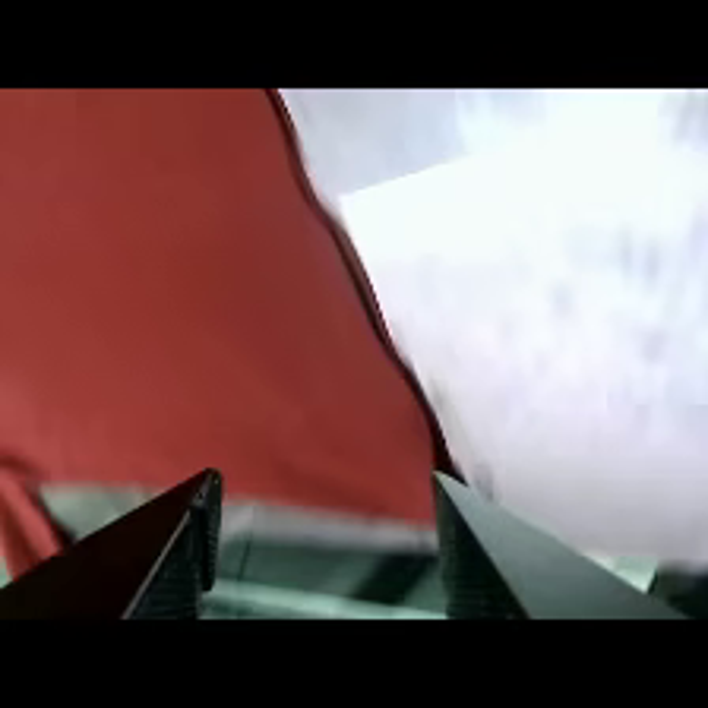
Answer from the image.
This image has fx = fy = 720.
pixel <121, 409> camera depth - 0.394 metres.
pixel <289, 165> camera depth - 0.250 metres.
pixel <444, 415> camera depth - 0.263 metres.
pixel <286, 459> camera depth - 0.330 metres.
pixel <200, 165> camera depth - 0.274 metres.
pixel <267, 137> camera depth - 0.250 metres.
